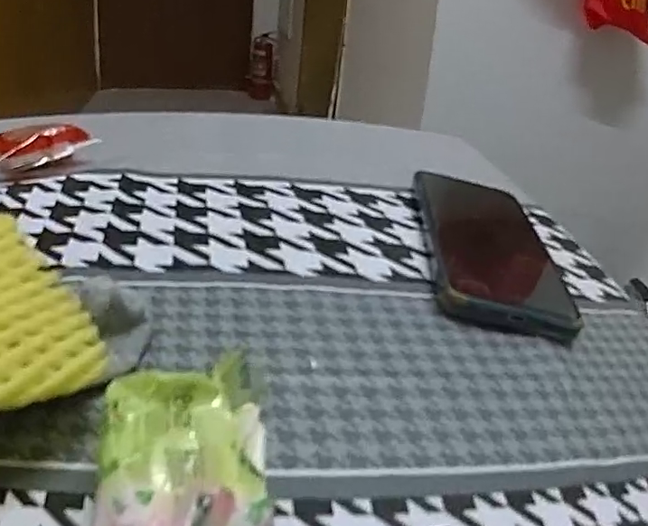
**Can you tell if the crinkly packet at 182,508 is more than 0.2 meters away from the camera? Return JSON.**
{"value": false}

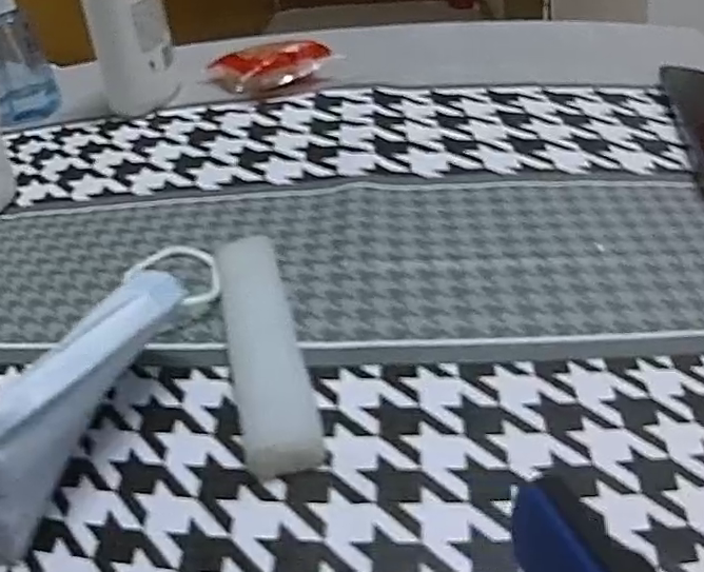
**Can you tell if the red packet at 274,64 is more than 0.2 meters away from the camera? Return JSON.**
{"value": true}

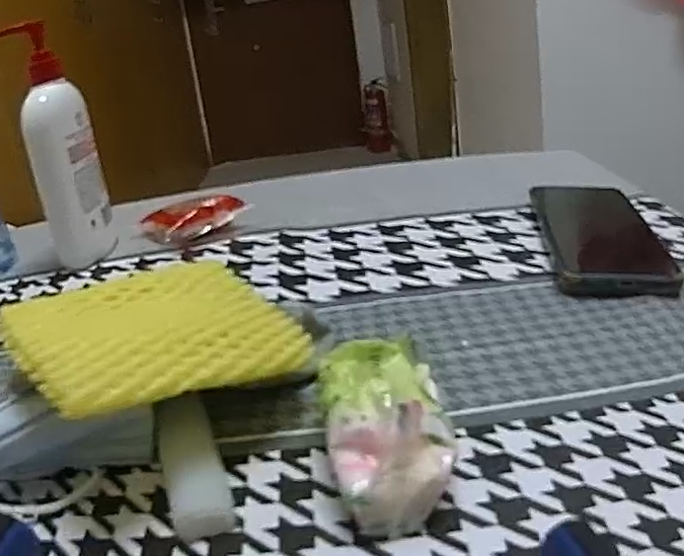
**Can you tell if the black phone at 603,255 is more than 0.48 meters away from the camera? Return JSON.**
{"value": false}

